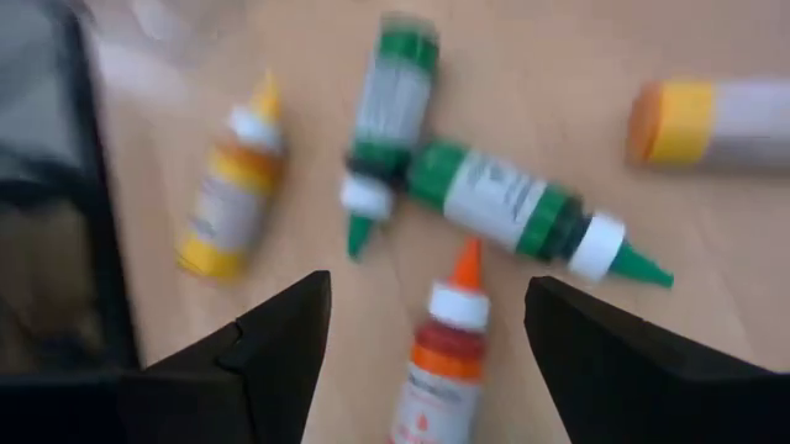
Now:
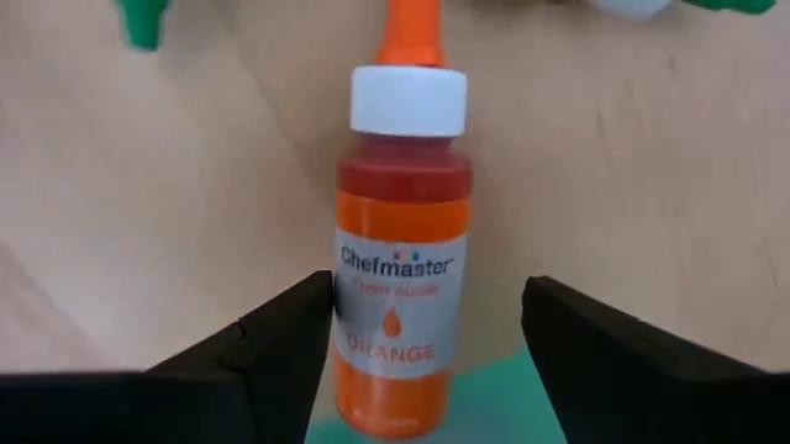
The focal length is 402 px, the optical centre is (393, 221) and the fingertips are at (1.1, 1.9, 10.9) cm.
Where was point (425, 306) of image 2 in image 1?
[444, 417]
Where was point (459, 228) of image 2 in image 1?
[474, 375]
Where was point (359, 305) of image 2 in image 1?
[409, 407]
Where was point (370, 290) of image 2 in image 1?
[416, 399]
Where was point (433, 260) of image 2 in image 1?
[453, 390]
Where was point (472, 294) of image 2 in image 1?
[483, 424]
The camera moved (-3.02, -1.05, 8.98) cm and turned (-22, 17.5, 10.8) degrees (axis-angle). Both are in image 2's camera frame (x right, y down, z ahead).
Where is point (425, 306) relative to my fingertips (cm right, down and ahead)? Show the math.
In image 1: (444, 417)
Lens distortion: small
Corrected for the turn = (444, 417) rotated by (22, -17.5, -10.8) degrees = (339, 248)
Shift in x = 339 - 425 = -86 px
Pixels from centre = 339 - 393 = -54 px
Depth = (focal length · move right - pixels from centre · move ahead) / shift = (402 · (-3.02) - (-54) · 8.98) / (-86) = (-1214.04 - (-484.92)) / (-86) = -729.12 / (-86) = 8.5 cm
Right of the camera = (x - centre x) · depth / focal length = (425 - 393) · 8.5 / 402 = 0.7 cm
Down from the camera = (y - centre y) · depth / focal length = (306 - 221) · 8.5 / 402 = 1.8 cm
Offset = (right, down, depth) - fingertips = (0.7, 1.8, 8.5) - (1.1, 1.9, 10.9) = (-0.4, -0.1, -2.4) cm
If I closed now, would that point be between the fingertips? yes
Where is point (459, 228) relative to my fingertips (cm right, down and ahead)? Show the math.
In image 1: (474, 375)
Lens distortion: small
Corrected for the turn = (474, 375) rotated by (22, -17.5, -10.8) degrees = (359, 207)
Shift in x = 359 - 459 = -100 px
Pixels from centre = 359 - 393 = -34 px
Depth = (focal length · move right - pixels from centre · move ahead) / shift = (402 · (-3.02) - (-34) · 8.98) / (-100) = (-1214.04 - (-305.32)) / (-100) = -908.72 / (-100) = 9.1 cm
Right of the camera = (x - centre x) · depth / focal length = (459 - 393) · 9.1 / 402 = 1.5 cm
Down from the camera = (y - centre y) · depth / focal length = (228 - 221) · 9.1 / 402 = 0.2 cm
Offset = (right, down, depth) - fingertips = (1.5, 0.2, 9.1) - (1.1, 1.9, 10.9) = (0.4, -1.7, -1.8) cm
If I closed now, would that point be between the fingertips? no
